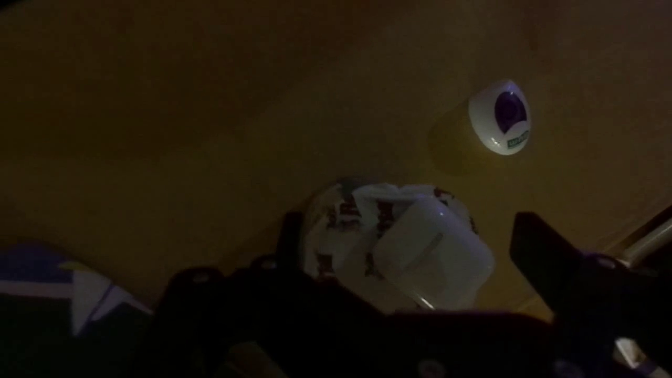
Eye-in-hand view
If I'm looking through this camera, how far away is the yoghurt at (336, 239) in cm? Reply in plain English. From the viewpoint of this photo, the yoghurt at (336, 239) is 18.5 centimetres away.
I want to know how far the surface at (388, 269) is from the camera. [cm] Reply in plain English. The surface at (388, 269) has a depth from the camera of 18.8 centimetres.
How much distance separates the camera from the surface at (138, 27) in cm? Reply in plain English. Relative to the camera, the surface at (138, 27) sits at a depth of 22.3 centimetres.
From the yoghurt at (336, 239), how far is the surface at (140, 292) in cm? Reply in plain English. The real-world distance between the yoghurt at (336, 239) and the surface at (140, 292) is approximately 15.5 centimetres.
